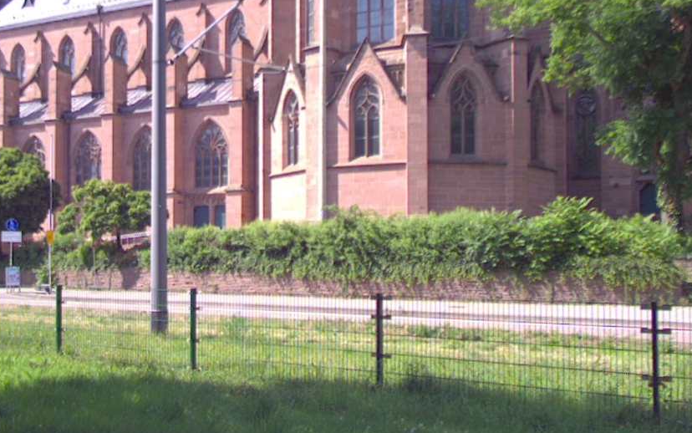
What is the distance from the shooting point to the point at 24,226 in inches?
1742

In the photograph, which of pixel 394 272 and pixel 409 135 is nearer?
pixel 394 272

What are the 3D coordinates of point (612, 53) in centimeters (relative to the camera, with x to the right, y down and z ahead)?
(920, -559, 3242)

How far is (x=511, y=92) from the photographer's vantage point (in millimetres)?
41344

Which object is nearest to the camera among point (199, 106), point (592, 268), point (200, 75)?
point (592, 268)

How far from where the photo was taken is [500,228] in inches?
1216

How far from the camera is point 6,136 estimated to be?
60.1 m

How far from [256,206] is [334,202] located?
14137 mm

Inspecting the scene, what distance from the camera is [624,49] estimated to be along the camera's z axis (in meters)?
32.1

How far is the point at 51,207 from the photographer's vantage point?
46776 millimetres

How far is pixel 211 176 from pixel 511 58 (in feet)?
72.9

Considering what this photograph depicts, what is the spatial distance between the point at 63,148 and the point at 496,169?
3286 cm

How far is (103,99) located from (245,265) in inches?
1026

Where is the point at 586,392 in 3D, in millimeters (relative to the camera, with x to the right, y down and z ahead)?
(2505, 1846, 9611)

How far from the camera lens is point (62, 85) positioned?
2339 inches

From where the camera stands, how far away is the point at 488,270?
103 ft

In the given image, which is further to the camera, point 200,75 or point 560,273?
point 200,75

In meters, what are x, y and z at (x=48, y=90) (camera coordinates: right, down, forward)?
(-21.71, -9.08, 58.54)

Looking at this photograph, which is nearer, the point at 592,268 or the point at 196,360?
the point at 196,360

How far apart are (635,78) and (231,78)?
31.9 metres

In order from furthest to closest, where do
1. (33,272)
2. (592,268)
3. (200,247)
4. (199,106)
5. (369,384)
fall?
(199,106) → (33,272) → (200,247) → (592,268) → (369,384)

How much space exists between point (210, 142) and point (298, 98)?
14.4m

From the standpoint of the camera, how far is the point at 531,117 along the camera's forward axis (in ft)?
144
